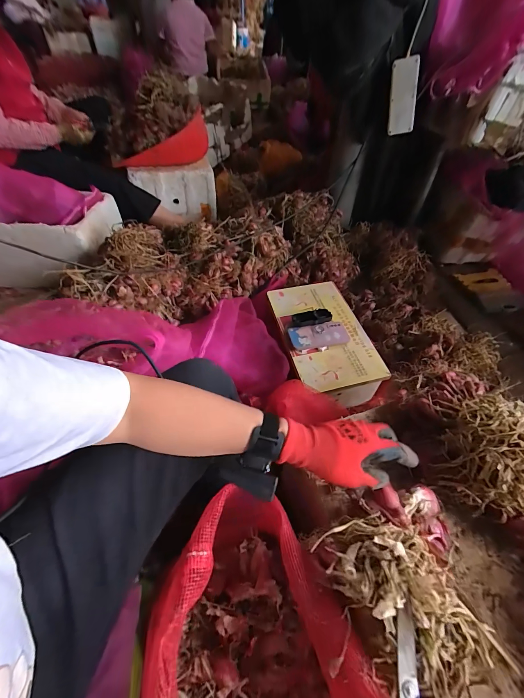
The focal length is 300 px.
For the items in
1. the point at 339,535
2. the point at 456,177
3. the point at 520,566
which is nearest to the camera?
the point at 339,535

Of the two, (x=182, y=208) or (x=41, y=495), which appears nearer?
(x=41, y=495)

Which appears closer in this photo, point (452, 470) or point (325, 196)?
point (452, 470)

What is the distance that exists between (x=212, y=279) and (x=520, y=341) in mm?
1191

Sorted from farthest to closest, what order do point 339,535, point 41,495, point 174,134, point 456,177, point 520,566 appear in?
1. point 456,177
2. point 174,134
3. point 520,566
4. point 339,535
5. point 41,495

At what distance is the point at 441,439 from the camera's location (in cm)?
48.7

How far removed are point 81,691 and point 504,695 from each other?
0.481 meters

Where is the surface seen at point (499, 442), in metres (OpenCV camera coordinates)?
(0.342, 0.134, 0.434)

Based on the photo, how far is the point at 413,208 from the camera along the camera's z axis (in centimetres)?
136.4

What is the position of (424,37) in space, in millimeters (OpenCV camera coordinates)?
(540, -1036, 1001)

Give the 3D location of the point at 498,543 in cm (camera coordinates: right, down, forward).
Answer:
(35.2, 29.0, 44.8)

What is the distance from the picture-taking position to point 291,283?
109.0cm

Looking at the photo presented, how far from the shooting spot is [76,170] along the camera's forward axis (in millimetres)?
1270

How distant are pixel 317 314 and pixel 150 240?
2.107 ft

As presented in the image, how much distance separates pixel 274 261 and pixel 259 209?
318mm

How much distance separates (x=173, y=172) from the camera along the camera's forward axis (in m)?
1.358

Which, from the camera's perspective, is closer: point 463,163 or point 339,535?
point 339,535

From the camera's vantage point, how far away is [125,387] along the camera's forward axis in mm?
302

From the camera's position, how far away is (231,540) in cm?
50.0

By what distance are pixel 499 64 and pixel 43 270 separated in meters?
1.617

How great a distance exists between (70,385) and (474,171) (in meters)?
1.753

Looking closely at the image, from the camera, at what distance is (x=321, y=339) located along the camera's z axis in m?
0.861

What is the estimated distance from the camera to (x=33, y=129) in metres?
1.142
